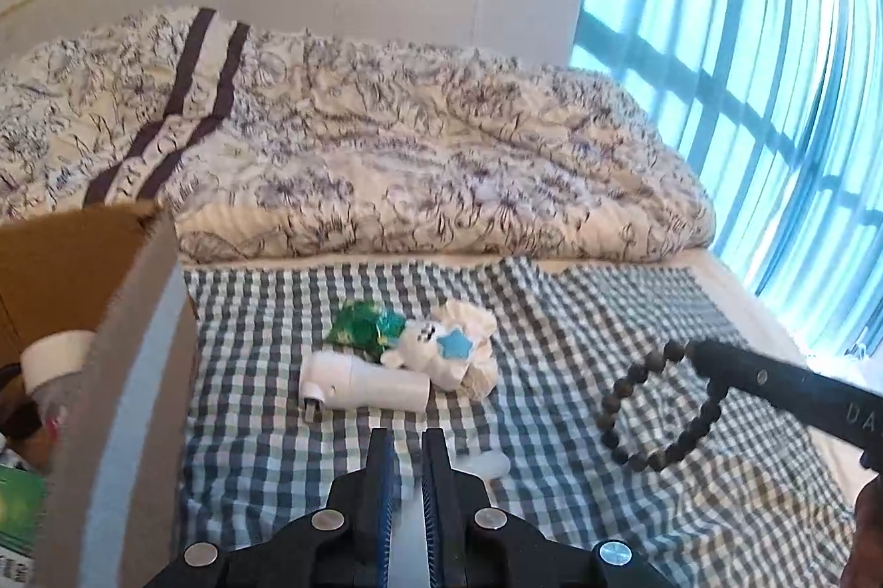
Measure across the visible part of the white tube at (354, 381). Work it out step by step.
Real size: about 9.7 cm
Opposite edges: (299, 379), (430, 384)
Apparent size = sqrt((430 - 299)^2 + (384 - 379)^2) = 131 px
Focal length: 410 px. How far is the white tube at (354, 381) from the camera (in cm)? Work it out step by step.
Distance = focal length * real size / apparent size = 410 * 9.7 / 131 = 30.4 cm
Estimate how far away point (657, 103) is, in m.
1.130
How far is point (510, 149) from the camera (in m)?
0.590
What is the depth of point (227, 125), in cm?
58.5
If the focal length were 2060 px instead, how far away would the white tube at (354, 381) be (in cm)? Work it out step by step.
Distance = focal length * real size / apparent size = 2060 * 9.7 / 131 = 152.5 cm
